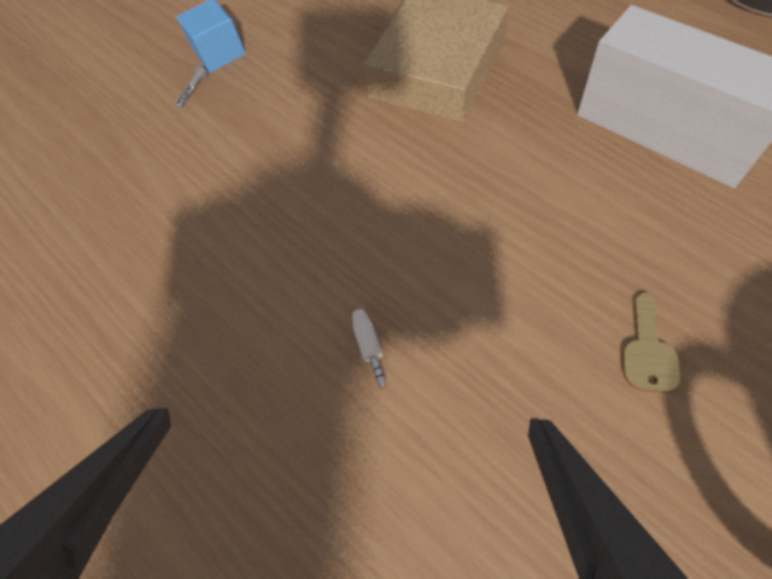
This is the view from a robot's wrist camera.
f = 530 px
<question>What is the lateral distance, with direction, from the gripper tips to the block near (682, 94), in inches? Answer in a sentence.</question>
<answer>To be in line with the block near (682, 94), the fingertips should slide 5.3 inches right.</answer>
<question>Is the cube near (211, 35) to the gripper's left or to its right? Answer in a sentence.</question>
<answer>In this image, the cube near (211, 35) sits on the gripper's left.</answer>
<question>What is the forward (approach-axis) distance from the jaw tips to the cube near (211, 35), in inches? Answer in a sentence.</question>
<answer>Moving straight along its axis, the tool tip reaches the level of the cube near (211, 35) after 8.9 inches.</answer>
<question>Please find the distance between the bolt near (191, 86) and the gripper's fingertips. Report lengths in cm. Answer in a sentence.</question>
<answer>Right now, the bolt near (191, 86) is 25.8 centimetres from the gripper tips.</answer>
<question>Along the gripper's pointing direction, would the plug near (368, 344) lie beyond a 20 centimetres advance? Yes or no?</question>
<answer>no</answer>
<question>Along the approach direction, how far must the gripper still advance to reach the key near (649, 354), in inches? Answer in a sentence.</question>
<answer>Along the tool axis, the key near (649, 354) sits beyond the tool tip by 3.2 inches.</answer>
